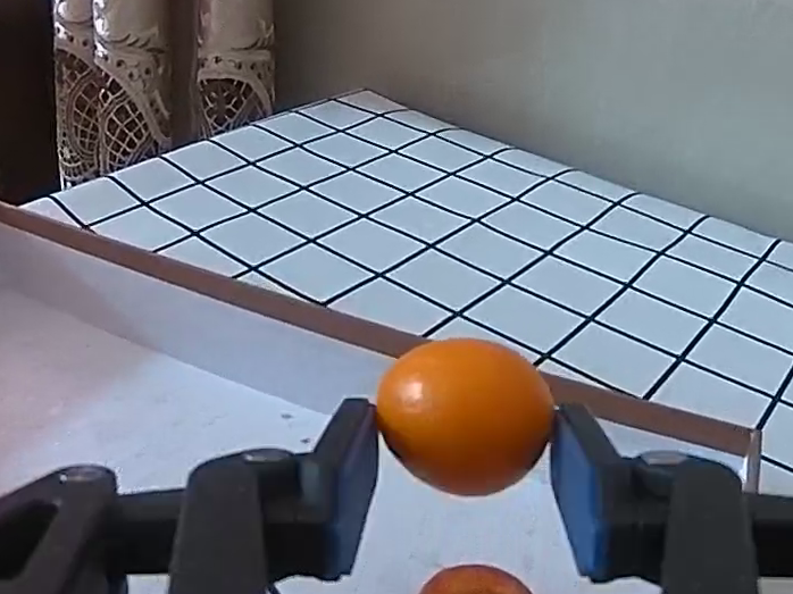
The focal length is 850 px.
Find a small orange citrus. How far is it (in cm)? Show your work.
Position in the image: (464, 410)
Opposite edges: (405, 353), (525, 473)
Size in the image = √((525 - 405)² + (473 - 353)²) = 170 px
Physical size ≈ 2.9 cm
Distance from the camera = focal length · physical size / size in the image = 850 · 2.9 / 170 = 14.5 cm
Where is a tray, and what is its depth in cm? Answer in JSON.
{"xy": [28, 343], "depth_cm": 32.3}
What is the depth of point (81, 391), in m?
0.304
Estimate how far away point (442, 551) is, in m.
0.258
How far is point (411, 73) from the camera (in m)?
0.644
